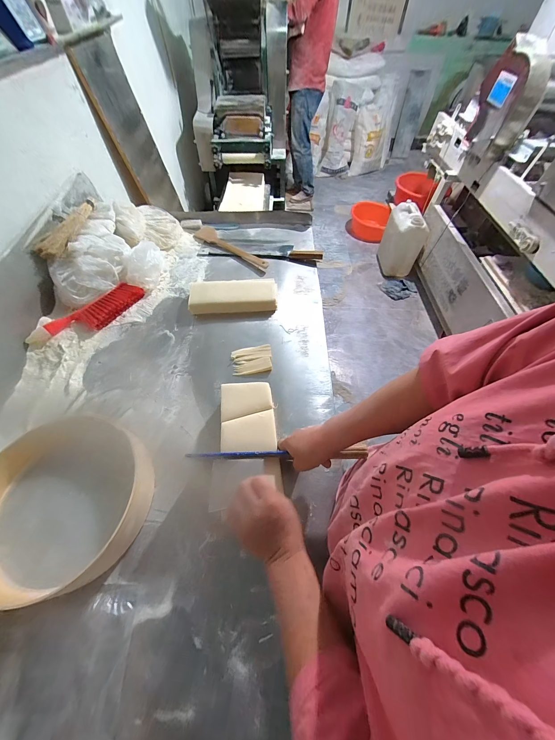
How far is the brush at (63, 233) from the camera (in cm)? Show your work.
Edges: (94, 203), (40, 257)
True size parallel to the image plane: about 22.5 cm
Size in pixels = sqrt((94 - 40)^2 + (257 - 203)^2) = 76 px
Focal length: about 250 px
Distance from the camera = focal length * true size / size in pixels = 250 * 22.5 / 76 = 74.0 cm
